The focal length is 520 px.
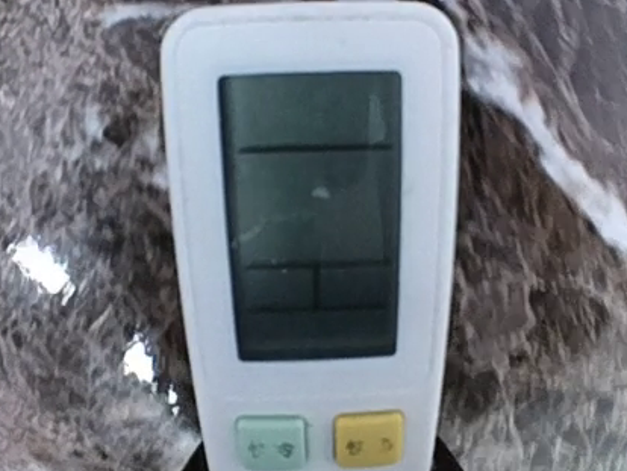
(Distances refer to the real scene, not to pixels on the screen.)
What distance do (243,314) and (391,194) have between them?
2.7 centimetres

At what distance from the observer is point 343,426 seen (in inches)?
3.07

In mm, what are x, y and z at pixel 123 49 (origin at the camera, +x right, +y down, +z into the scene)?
(-31, -30, 76)

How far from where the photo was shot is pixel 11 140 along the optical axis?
7.9 cm

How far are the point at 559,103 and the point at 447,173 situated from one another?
3.5cm

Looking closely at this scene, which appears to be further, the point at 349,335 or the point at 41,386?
the point at 41,386

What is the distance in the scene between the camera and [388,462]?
8.1cm

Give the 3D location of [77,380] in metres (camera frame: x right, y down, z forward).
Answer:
(-0.047, 0.030, 0.095)

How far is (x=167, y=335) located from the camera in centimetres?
9.3

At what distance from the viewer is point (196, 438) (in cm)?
10.1

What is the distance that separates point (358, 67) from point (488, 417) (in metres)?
0.08

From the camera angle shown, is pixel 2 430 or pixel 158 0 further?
pixel 2 430

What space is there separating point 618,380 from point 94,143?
123 millimetres

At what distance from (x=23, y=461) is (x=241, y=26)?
0.350ft

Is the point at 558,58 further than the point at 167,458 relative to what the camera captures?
No

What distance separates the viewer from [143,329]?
3.62 inches

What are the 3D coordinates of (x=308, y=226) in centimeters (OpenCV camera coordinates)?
(-0.1, -0.1, 6.9)

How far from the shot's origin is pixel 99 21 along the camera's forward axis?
0.07 metres

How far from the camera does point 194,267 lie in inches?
2.79

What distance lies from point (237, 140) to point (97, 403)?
0.07 metres

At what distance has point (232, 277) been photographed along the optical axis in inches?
2.80
